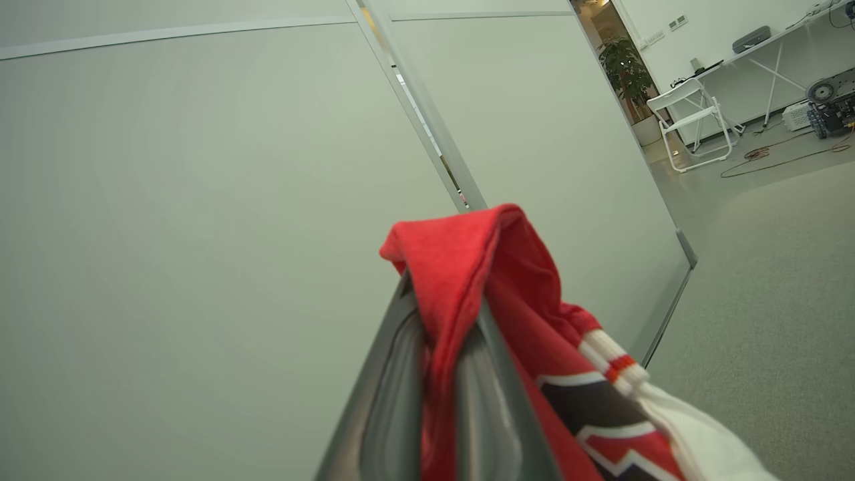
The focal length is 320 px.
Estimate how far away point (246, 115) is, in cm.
51.7
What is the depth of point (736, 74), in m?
2.973
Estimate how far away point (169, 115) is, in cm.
45.8
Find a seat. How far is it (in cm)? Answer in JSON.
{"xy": [690, 87], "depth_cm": 265.3}
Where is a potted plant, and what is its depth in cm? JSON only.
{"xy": [628, 74], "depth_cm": 362.3}
